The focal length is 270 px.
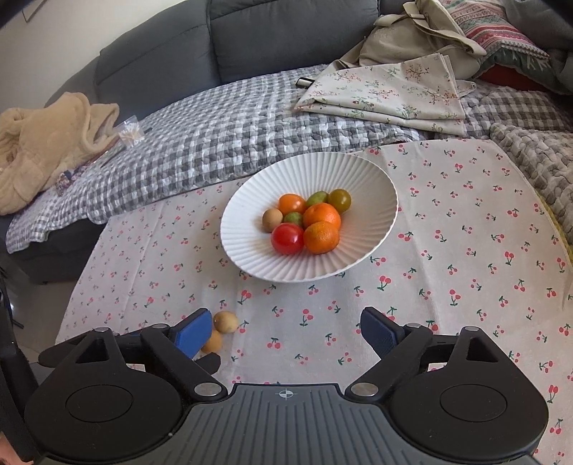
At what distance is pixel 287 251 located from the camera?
0.948ft

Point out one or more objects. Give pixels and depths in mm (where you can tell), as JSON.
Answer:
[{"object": "beige blanket", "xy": [46, 143]}, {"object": "cherry-print cloth", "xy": [465, 232], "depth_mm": 268}, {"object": "white ribbed bowl", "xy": [251, 257], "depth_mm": 297}, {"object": "grey sofa", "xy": [251, 39], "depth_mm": 675}, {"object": "red tomato", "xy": [287, 238], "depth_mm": 285}]

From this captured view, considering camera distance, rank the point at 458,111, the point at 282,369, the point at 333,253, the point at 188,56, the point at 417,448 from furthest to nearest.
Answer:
the point at 188,56 → the point at 458,111 → the point at 333,253 → the point at 282,369 → the point at 417,448

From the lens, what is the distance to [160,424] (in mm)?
42

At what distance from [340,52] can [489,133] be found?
53.3 centimetres

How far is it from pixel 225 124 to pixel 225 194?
0.170m

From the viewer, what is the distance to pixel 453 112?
346 millimetres

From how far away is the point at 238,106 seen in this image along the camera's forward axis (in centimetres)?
54.9

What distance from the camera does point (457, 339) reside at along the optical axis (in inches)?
2.97

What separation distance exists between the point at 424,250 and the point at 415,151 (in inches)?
6.90

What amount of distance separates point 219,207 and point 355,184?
0.216m

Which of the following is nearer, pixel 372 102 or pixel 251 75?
pixel 372 102

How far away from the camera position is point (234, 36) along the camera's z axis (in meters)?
0.681

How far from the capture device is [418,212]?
310 mm

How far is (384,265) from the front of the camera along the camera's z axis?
0.920ft

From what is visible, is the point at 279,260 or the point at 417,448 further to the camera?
the point at 279,260

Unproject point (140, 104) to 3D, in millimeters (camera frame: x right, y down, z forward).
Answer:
(-581, -567, 832)

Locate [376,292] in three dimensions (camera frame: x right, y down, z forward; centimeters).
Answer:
(9.1, 4.6, 26.2)
